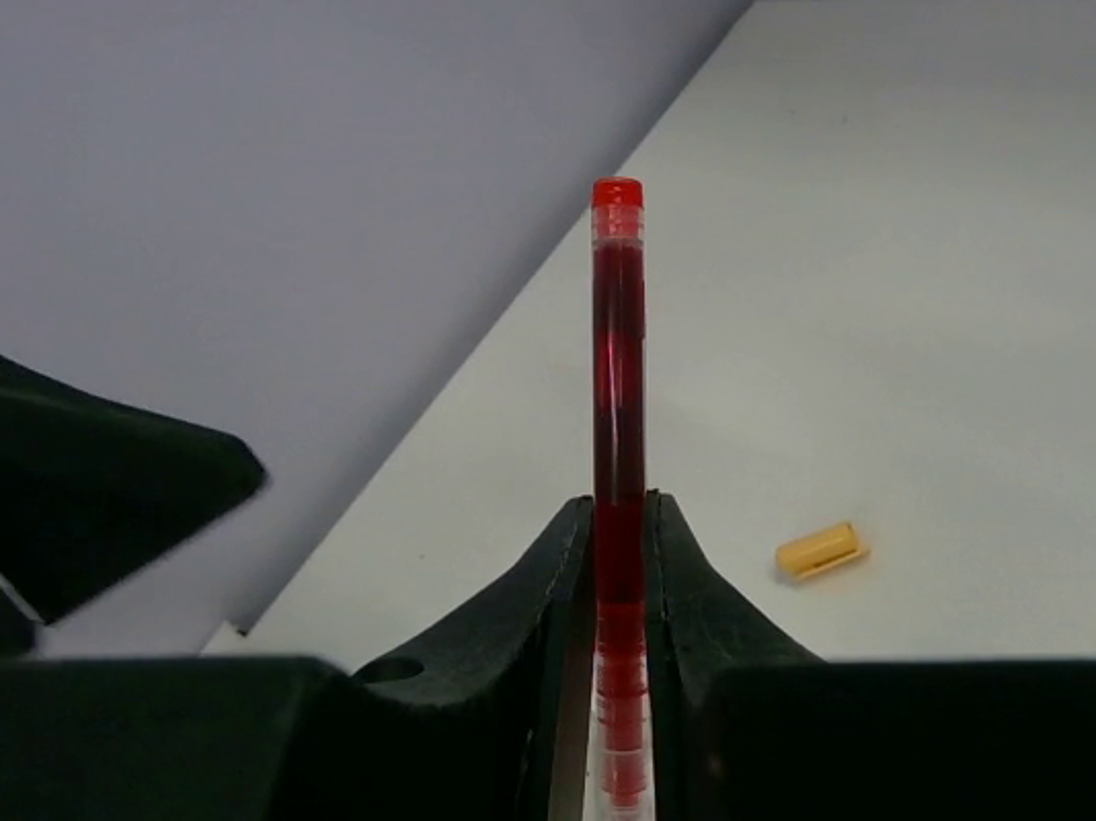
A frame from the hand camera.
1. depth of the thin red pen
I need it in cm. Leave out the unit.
14
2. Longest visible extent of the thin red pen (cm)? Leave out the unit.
11
